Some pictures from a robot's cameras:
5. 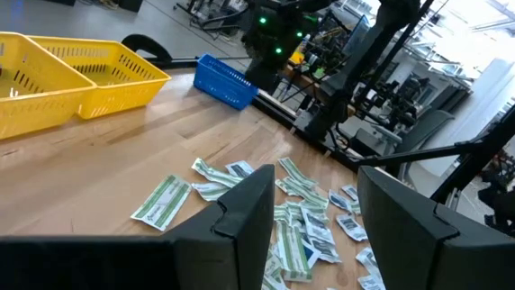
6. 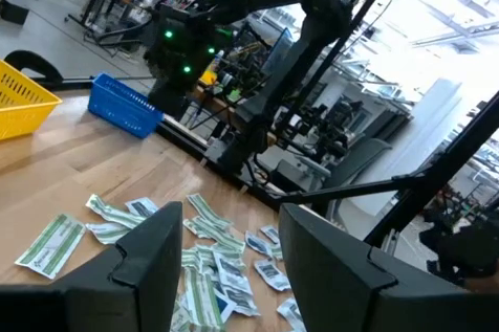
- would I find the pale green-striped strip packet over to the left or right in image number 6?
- left
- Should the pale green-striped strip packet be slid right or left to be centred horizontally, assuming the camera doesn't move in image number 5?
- right
